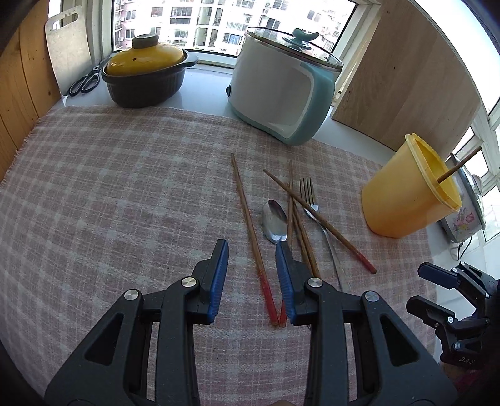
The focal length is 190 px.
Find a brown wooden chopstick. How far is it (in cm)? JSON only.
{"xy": [259, 264], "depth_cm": 19.6}
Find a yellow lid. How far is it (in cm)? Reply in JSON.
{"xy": [146, 56], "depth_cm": 21.0}
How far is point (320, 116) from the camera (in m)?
0.225
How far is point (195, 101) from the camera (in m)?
0.315
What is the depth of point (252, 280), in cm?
18.8
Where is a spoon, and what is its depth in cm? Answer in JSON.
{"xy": [273, 213], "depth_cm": 22.3}
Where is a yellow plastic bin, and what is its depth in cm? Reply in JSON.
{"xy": [403, 198], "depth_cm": 19.7}
